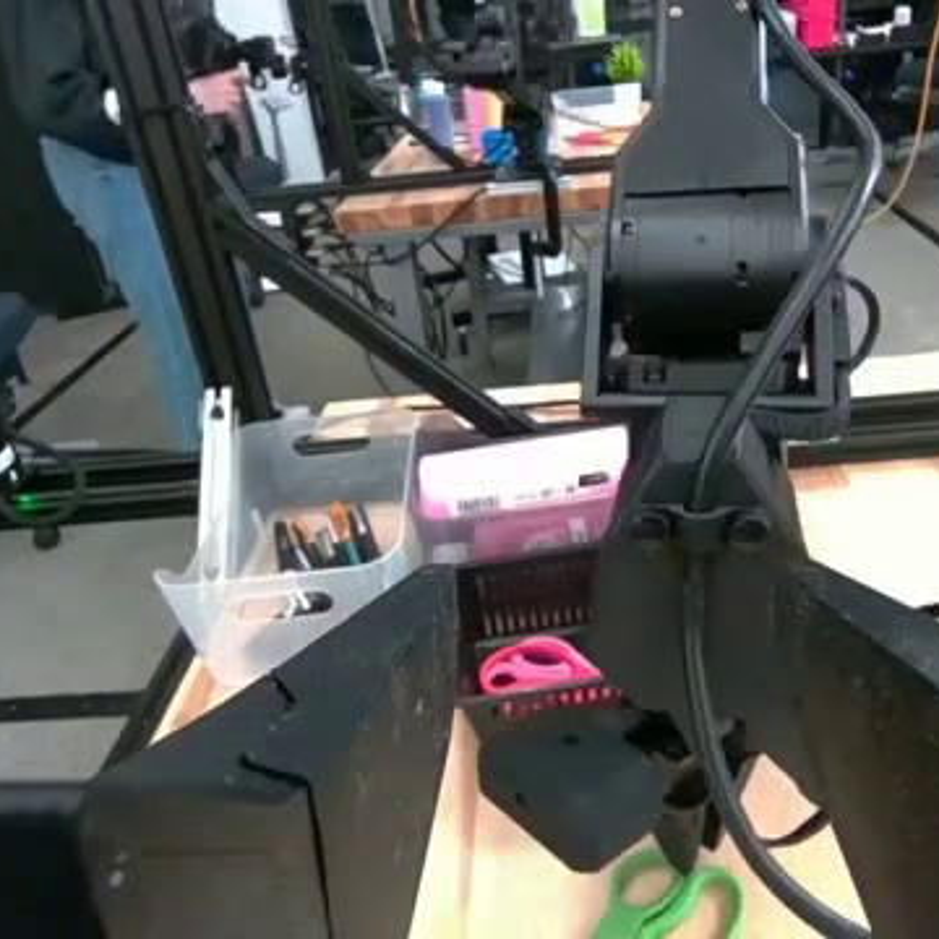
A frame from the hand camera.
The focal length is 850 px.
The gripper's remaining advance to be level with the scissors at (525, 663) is 31.1 centimetres.
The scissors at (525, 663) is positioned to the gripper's left.
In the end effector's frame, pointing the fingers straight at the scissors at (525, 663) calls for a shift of 2.7 centimetres left and 21.7 centimetres down.
